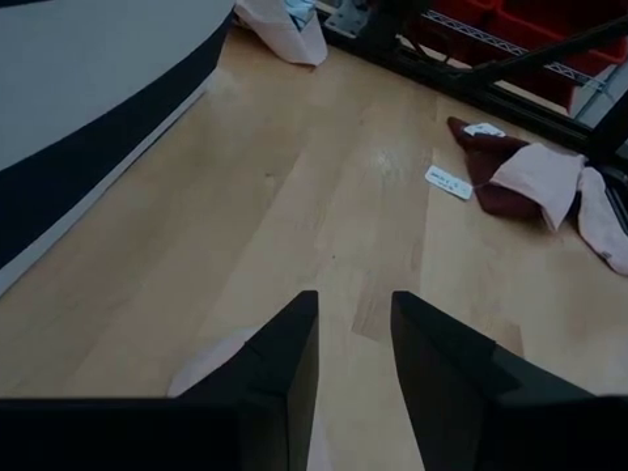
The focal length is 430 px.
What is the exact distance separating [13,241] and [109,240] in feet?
0.21

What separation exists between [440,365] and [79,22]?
6.79 inches

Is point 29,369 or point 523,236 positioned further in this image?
point 523,236

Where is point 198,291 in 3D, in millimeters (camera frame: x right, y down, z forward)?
(-70, 34, 258)

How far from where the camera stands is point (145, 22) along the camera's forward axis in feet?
0.68

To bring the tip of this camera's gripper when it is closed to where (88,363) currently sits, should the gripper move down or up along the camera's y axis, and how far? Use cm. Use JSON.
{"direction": "down", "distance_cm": 4.3}

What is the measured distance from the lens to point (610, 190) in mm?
559

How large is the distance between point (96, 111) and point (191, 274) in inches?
4.22

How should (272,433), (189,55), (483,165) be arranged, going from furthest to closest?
1. (483,165)
2. (189,55)
3. (272,433)

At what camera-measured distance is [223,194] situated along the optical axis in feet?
1.07

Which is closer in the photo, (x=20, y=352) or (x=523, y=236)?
(x=20, y=352)

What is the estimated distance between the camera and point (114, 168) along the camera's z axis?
27.9 cm

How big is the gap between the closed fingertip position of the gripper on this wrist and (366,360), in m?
0.16

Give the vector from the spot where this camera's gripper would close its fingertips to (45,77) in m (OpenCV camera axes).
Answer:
(-0.111, -0.078, 0.047)

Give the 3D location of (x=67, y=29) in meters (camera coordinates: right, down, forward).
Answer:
(-0.090, -0.075, 0.154)

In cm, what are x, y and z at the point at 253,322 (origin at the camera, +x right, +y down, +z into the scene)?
(-3.6, 5.2, 25.4)

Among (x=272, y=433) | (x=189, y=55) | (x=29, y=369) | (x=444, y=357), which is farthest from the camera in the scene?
(x=189, y=55)

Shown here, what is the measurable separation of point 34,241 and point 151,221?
74 millimetres

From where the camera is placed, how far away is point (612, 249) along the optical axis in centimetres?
43.1

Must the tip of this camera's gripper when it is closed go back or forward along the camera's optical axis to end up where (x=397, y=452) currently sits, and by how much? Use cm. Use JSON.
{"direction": "forward", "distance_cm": 11.4}

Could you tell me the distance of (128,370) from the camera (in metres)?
0.21

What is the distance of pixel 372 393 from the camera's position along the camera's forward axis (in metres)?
0.24

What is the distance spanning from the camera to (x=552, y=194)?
1.375ft

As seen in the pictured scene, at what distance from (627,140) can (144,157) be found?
0.68 metres

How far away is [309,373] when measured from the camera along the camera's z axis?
3.22 inches

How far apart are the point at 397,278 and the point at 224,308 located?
5.20 inches

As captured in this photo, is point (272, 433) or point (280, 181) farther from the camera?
point (280, 181)
